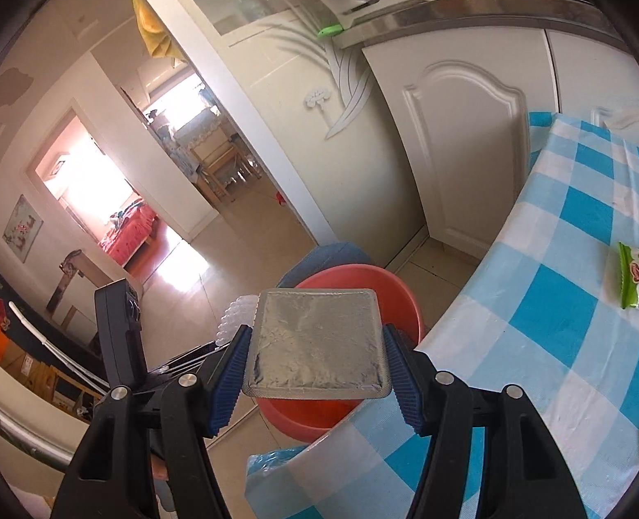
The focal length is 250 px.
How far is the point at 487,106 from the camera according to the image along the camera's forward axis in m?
0.32

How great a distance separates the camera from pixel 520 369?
101 millimetres

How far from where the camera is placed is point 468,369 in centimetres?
12.0

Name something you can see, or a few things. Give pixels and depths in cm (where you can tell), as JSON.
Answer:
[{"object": "foam sleeve", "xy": [236, 318]}, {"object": "worktop", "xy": [544, 322]}, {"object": "flat square silver foil packet", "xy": [316, 339], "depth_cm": 11.2}, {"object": "green snack wrapper", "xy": [632, 277]}]

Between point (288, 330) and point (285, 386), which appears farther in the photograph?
point (288, 330)

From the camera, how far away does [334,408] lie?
0.37 meters

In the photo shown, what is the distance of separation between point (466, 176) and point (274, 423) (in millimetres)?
601

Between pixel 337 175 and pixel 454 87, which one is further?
pixel 337 175

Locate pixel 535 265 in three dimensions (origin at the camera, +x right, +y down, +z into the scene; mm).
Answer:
(154, 3, 132)

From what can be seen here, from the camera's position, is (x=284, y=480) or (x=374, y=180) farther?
(x=374, y=180)

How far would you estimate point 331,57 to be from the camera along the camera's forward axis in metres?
0.47

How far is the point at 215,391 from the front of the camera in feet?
0.23

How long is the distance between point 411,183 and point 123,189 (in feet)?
14.95

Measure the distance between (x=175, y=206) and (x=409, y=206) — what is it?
6.961 feet

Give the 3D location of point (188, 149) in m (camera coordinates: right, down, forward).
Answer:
(-1.162, -0.981, 1.879)

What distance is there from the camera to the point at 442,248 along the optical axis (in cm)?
87.0

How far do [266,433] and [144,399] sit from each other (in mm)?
855

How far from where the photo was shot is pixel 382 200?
747 mm
